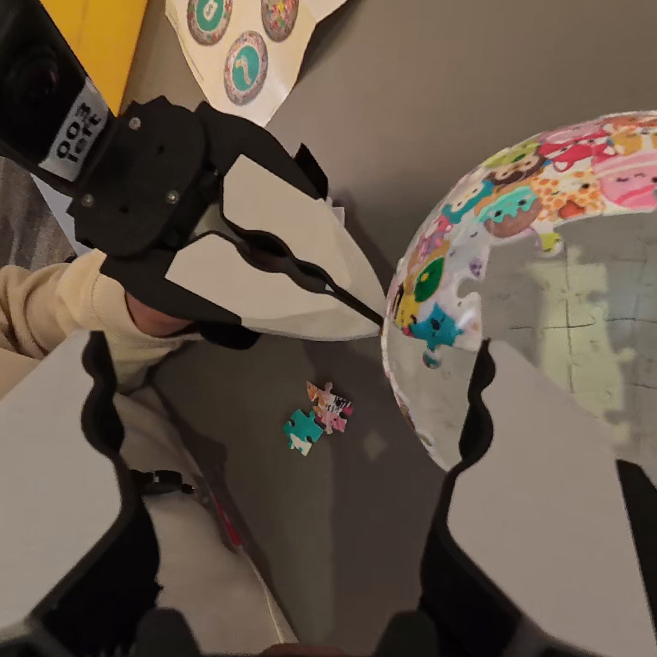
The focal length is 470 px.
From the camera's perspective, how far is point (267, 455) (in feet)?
1.197

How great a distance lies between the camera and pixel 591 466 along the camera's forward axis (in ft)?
0.277

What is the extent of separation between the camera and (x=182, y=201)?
0.203m

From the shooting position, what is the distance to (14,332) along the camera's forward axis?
39.9cm

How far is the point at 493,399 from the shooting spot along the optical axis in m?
0.100

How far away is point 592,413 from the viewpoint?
0.119m

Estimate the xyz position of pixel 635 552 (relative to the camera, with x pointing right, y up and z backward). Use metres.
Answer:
(0.043, -0.033, -0.069)

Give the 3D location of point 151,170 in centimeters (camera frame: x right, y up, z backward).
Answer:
(-7.9, 6.7, -20.8)

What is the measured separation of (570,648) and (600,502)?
27 mm

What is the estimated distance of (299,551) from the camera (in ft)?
1.151

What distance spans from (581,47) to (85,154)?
0.222 m

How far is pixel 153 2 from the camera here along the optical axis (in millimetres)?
406

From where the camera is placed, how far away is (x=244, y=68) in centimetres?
34.8

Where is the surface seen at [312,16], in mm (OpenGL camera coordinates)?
(-12, 180, -295)

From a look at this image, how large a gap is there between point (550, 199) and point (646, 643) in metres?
0.096
